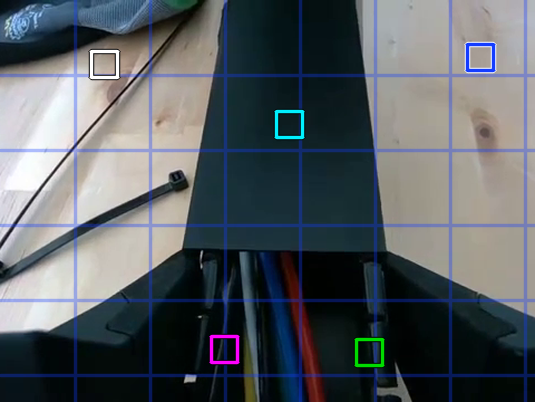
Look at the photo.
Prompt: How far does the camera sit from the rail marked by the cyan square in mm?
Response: 109 mm

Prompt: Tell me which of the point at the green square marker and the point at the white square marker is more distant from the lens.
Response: the point at the white square marker

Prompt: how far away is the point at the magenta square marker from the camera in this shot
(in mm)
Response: 91 mm

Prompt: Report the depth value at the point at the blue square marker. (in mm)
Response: 181 mm

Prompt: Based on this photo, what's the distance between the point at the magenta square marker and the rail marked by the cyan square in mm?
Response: 65 mm

